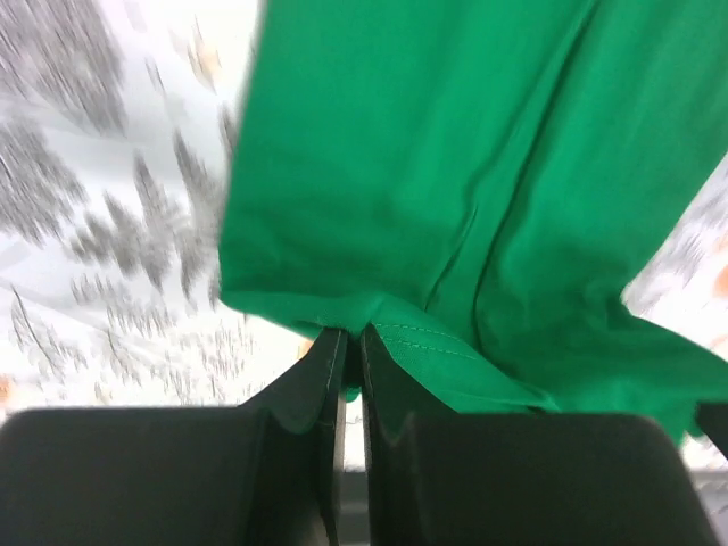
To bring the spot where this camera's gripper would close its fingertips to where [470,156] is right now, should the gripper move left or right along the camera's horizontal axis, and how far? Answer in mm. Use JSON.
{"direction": "right", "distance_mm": 52}

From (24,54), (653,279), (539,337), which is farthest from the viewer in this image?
(653,279)

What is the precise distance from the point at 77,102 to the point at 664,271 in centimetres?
32.4

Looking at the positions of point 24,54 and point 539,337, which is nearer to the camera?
point 24,54

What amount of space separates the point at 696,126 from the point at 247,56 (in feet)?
0.700

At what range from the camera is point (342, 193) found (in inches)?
7.46

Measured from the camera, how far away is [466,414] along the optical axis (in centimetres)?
3.4

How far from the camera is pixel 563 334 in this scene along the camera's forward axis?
0.247m

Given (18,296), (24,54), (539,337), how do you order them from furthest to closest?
(539,337) > (18,296) > (24,54)

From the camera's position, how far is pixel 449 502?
30 millimetres

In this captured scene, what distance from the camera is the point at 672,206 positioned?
0.241 metres

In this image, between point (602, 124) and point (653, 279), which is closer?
point (602, 124)

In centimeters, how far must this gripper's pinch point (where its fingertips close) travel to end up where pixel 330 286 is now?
6.2

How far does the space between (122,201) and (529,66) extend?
17.3 centimetres

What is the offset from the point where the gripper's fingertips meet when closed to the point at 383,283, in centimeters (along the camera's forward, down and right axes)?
(6.8, -1.5, 1.5)

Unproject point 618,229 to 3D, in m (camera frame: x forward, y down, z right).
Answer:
(0.237, -0.026, 0.141)

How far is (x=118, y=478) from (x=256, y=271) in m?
0.173

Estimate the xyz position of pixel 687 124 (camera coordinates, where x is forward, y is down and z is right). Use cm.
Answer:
(21.4, -7.4, 16.1)

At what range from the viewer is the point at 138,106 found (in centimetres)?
15.6

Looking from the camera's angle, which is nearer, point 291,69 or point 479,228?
point 291,69

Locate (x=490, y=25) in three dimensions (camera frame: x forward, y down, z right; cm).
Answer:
(16.9, -9.6, 5.2)

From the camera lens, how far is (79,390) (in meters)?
0.227

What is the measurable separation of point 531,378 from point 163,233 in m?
0.189

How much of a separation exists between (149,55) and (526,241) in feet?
0.598

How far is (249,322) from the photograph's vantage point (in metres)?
0.226

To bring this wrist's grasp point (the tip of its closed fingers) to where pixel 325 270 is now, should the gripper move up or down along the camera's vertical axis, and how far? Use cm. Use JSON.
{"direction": "up", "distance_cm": 2.1}

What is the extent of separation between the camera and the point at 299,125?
171 mm
